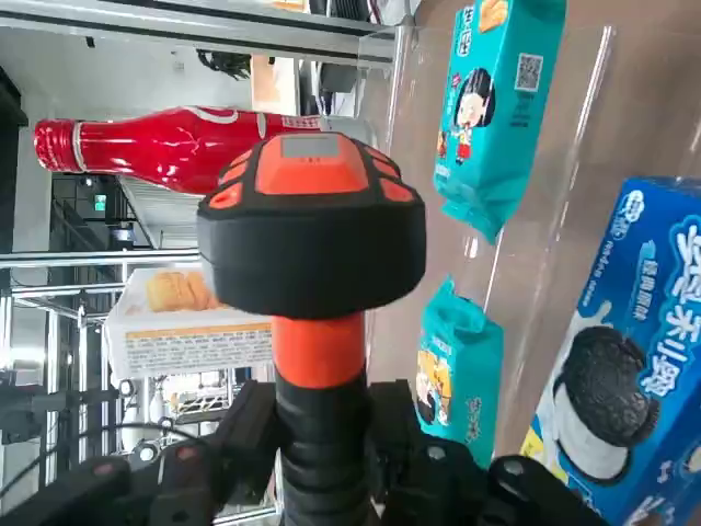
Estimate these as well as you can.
Distance between the surface at x=600, y=404 and the surface at x=69, y=290 please 2.25 m
Is the distance from the camera to the surface at x=633, y=243 greater than the distance to the surface at x=61, y=199? nope
What's the distance from my viewpoint to the surface at x=600, y=404? 0.19 m
Depth comparison between the surface at x=69, y=290 and the surface at x=83, y=194: which is farther? the surface at x=83, y=194
Compute the depth of the surface at x=122, y=94 in camera coordinates. 4.95 m
